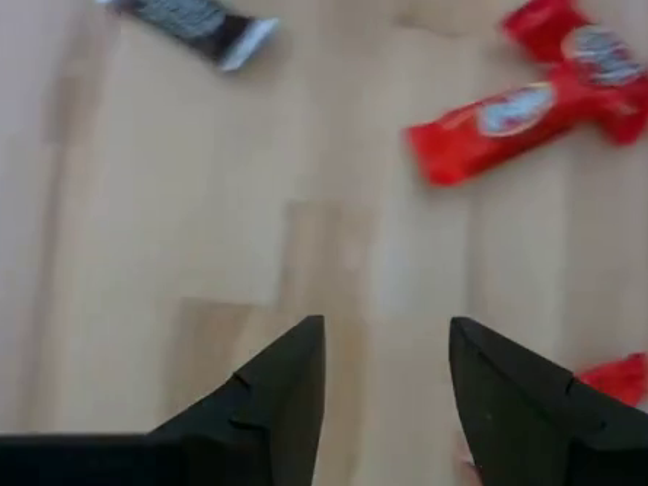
**Question:** How big is the sideways gap from the hand to the red candy near (503, 125), and which way, in millimetres?
**Answer:** 58 right

**Question:** Along the gripper's pointing direction, would the red candy near (503, 125) lie beyond a 300 millimetres advance? Reply YES or NO.
**Answer:** NO

